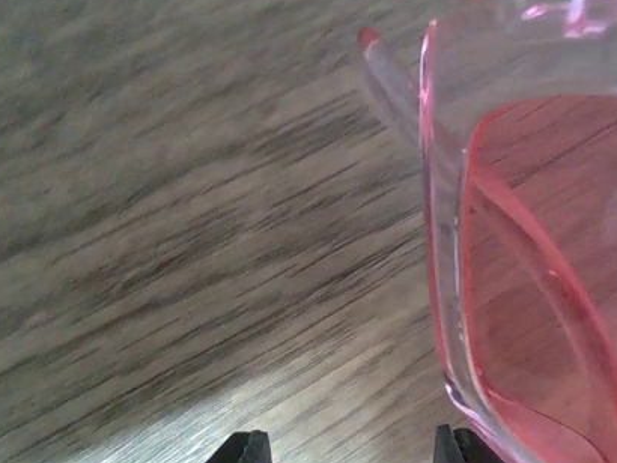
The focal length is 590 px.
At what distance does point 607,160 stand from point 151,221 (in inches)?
4.14

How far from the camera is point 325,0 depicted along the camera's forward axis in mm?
108

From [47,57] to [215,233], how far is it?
0.038m

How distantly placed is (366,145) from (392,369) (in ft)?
0.155

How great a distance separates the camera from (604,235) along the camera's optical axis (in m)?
0.140

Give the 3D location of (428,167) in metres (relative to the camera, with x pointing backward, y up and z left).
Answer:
(-0.120, 0.013, -0.025)

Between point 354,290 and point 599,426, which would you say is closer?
point 354,290

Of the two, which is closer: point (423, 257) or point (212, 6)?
point (212, 6)

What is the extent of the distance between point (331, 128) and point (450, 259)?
0.039 meters

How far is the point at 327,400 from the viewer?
119 mm

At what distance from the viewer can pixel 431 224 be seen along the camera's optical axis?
0.122 meters

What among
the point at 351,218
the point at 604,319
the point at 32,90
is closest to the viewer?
the point at 32,90

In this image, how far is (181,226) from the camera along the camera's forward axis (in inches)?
4.12

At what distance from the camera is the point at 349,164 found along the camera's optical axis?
0.114 m

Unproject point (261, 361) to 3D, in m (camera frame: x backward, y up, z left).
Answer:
(-0.113, -0.025, 0.009)

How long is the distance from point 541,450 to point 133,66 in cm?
12.8

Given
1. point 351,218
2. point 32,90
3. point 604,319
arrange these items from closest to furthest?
point 32,90, point 351,218, point 604,319

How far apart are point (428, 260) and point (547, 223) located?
33mm

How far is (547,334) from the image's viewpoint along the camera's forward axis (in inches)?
5.41

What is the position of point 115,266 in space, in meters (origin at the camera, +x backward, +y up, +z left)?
(-0.102, -0.006, 0.032)

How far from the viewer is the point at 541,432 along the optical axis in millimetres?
142

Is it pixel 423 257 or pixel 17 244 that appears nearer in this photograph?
pixel 17 244

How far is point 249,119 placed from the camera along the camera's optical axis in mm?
106
